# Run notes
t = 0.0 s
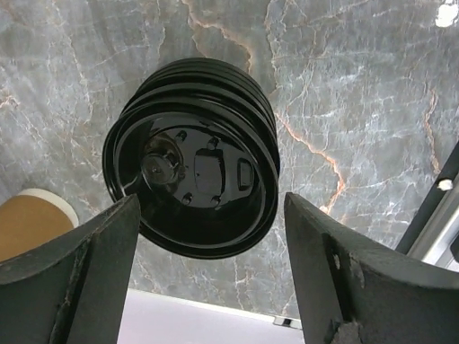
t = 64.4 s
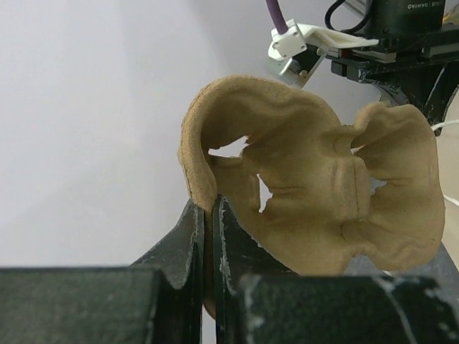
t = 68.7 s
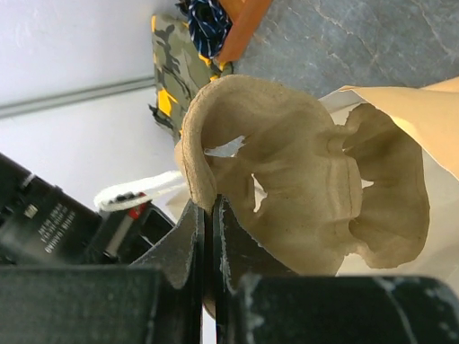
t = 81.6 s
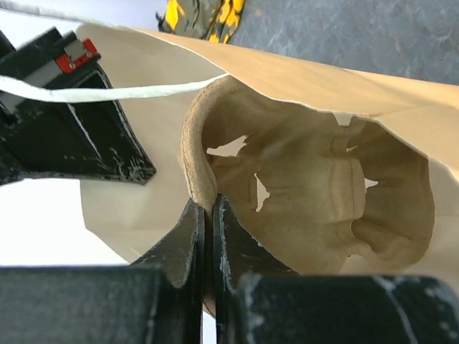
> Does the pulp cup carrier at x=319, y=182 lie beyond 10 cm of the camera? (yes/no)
Yes
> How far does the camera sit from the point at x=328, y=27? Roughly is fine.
Approx. 46 cm
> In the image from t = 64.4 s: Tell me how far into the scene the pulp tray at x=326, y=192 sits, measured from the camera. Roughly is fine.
Approx. 18 cm
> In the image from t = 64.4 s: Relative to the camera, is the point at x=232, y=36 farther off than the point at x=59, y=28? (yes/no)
Yes
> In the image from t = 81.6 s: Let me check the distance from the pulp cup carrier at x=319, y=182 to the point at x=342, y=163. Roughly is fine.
Approx. 2 cm
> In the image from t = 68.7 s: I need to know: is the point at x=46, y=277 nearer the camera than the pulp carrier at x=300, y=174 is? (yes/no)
Yes
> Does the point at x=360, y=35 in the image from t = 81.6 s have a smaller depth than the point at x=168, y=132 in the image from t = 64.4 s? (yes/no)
Yes
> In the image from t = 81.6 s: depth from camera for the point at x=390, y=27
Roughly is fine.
Approx. 39 cm
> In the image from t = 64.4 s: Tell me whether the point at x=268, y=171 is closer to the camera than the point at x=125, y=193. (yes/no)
Yes
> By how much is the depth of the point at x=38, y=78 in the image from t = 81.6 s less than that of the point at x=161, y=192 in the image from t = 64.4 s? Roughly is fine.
59 cm
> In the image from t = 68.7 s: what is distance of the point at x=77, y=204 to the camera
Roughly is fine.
Approx. 24 cm
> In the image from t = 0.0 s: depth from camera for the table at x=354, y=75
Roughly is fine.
Approx. 21 cm
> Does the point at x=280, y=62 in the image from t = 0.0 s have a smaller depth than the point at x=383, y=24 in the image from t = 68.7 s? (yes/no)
Yes
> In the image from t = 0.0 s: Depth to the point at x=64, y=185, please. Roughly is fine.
Approx. 29 cm
